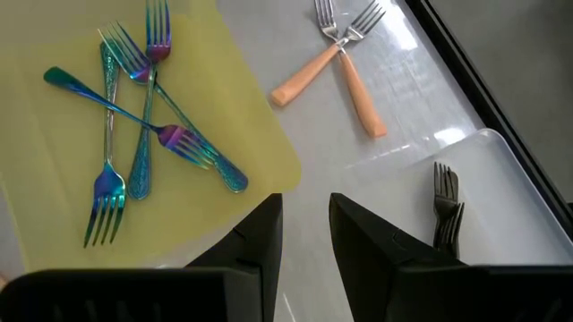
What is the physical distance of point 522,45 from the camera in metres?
1.778

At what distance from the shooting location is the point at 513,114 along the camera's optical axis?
1575 millimetres

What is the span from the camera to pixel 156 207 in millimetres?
252

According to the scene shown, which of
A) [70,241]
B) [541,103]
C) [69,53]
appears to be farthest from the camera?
[541,103]

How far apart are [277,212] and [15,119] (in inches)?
11.40

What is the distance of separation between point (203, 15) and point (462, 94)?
33.7 centimetres

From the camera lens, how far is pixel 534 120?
1589mm

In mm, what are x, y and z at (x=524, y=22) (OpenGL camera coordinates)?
(1534, 889, -1855)

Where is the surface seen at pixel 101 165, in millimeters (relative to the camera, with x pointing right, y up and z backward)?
(-162, -5, -253)

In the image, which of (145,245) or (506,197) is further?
(506,197)

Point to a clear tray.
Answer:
(501, 179)

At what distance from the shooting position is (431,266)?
60mm

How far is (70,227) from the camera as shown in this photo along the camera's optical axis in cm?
23.4

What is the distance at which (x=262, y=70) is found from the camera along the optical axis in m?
0.323

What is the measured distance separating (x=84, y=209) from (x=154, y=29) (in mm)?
189

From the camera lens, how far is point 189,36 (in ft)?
1.035

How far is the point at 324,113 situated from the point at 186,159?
15.4cm

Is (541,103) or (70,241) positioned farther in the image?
(541,103)
